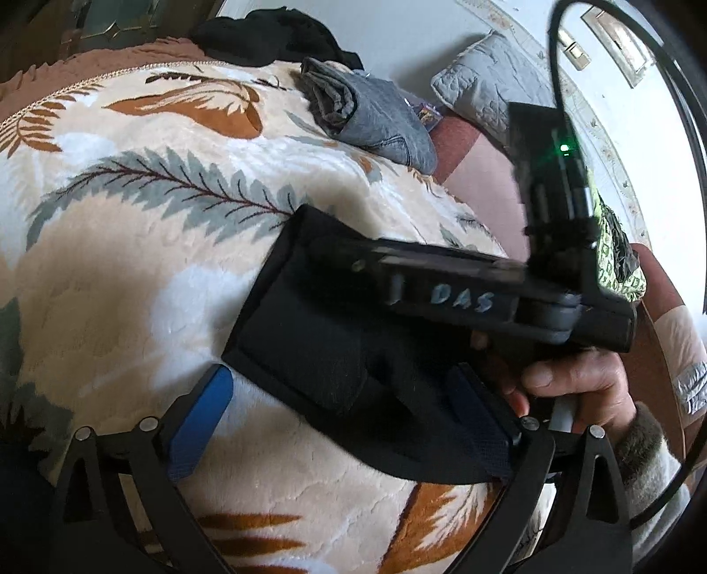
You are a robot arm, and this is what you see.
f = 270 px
The depth at point (508,326) is 8.3 cm.
The leaf-patterned blanket at pixel (132,247) is at a depth of 10.7 cm.
Given the quilted pillow at pixel (477,84) and point (391,473), the farther one from the lens is the quilted pillow at pixel (477,84).
